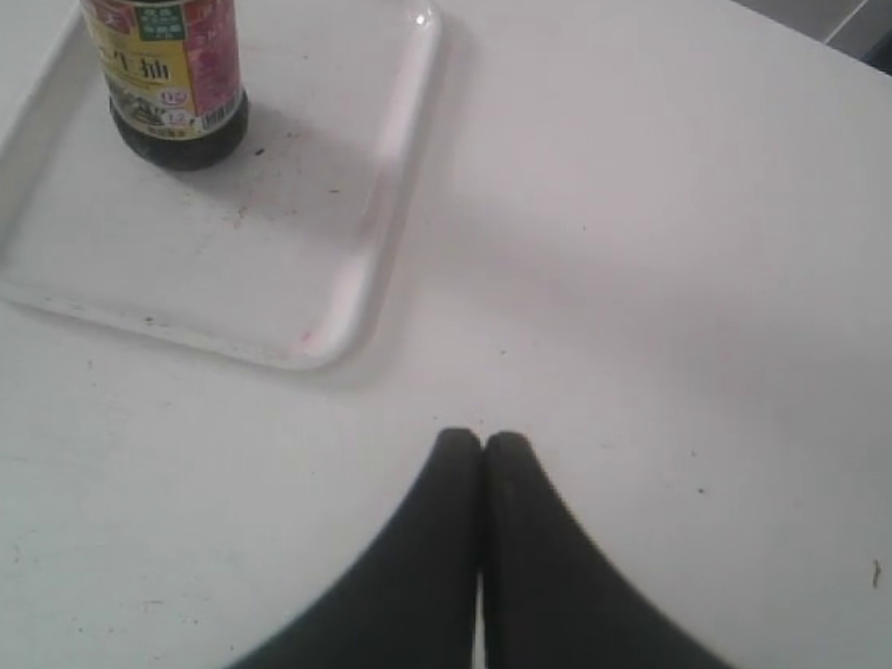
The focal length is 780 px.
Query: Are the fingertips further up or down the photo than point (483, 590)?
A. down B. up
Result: B. up
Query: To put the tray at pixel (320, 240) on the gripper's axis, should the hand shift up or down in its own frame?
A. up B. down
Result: B. down
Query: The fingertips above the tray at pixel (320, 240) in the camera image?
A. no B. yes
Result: A. no
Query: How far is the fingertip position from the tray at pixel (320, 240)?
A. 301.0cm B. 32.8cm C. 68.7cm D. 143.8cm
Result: B. 32.8cm
